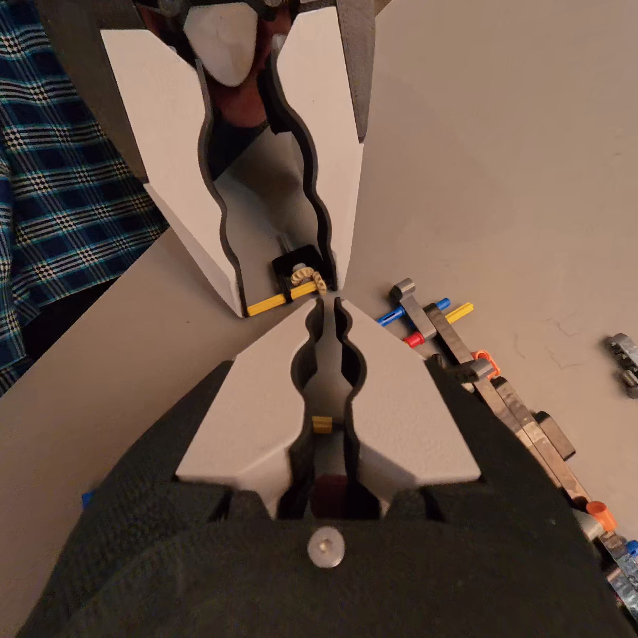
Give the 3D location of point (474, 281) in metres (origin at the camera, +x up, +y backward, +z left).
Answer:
(0.020, -0.168, -0.085)

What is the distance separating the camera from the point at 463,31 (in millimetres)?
219

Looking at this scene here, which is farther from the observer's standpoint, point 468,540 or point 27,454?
point 27,454

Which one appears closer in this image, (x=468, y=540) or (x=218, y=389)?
(x=468, y=540)

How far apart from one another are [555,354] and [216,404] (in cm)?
17.0

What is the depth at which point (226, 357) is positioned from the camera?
0.494 ft

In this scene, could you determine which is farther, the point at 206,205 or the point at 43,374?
the point at 43,374

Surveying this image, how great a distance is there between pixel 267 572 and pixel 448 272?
0.16m

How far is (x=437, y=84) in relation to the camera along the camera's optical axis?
0.20 m

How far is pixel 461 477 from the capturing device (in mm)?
61

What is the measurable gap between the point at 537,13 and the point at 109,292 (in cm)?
34.0

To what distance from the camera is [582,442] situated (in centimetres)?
14.6

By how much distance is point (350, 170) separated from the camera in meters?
0.13

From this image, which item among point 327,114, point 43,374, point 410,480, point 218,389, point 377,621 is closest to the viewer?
point 377,621

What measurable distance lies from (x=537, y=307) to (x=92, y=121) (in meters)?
0.26

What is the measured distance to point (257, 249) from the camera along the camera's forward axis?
0.17 metres

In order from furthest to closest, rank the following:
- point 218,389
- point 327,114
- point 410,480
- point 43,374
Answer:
point 43,374
point 327,114
point 218,389
point 410,480

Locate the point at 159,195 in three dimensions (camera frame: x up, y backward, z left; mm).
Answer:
(43, -116, 56)

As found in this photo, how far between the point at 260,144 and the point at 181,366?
0.430 ft

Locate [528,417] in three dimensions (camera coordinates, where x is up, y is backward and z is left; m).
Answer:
(-0.046, -0.141, -0.099)

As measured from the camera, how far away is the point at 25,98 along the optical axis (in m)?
0.16

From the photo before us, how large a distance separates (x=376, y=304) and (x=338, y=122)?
0.08 meters

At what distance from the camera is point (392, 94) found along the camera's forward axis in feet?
0.66
